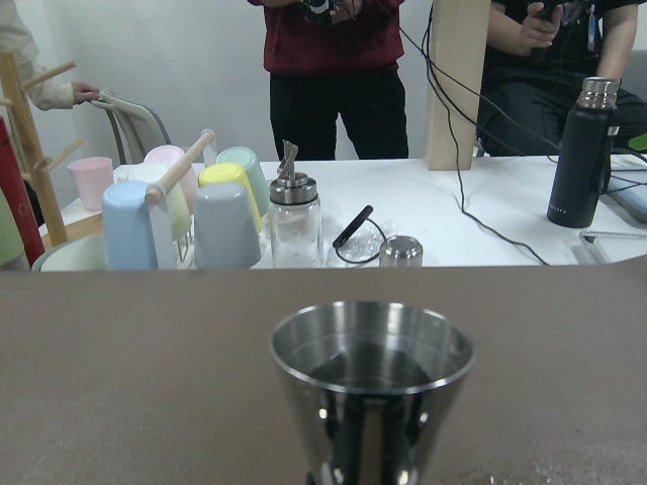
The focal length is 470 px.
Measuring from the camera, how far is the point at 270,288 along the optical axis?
0.43 metres

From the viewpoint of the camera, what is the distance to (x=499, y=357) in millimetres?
345

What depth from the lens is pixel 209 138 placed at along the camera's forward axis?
2.163 feet

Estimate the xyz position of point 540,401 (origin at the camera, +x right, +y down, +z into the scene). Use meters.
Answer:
(0.141, 0.102, 0.306)

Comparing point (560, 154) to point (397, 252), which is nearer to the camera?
point (397, 252)

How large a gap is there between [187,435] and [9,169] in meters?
0.45

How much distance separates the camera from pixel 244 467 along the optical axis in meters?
0.27

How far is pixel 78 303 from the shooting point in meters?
0.42

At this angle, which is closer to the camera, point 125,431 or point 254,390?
point 125,431

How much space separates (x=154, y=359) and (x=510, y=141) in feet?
3.54

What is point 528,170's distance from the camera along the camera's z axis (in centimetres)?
102.3

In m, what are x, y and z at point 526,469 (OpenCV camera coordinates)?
(0.114, 0.126, 0.264)

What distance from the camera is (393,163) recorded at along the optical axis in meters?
1.09

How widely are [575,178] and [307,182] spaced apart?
0.47m

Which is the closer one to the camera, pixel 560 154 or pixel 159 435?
pixel 159 435

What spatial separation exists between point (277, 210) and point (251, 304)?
12.6 centimetres

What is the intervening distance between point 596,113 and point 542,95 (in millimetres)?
646

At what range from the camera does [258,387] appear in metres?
0.33

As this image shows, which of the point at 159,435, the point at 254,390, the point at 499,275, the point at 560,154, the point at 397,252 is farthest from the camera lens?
the point at 560,154

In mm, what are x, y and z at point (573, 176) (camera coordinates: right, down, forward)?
(392, -108, 737)

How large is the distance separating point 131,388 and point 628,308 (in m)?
0.40

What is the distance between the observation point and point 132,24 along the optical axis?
2050mm

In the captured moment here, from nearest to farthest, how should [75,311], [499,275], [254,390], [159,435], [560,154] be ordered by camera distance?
[159,435]
[254,390]
[75,311]
[499,275]
[560,154]
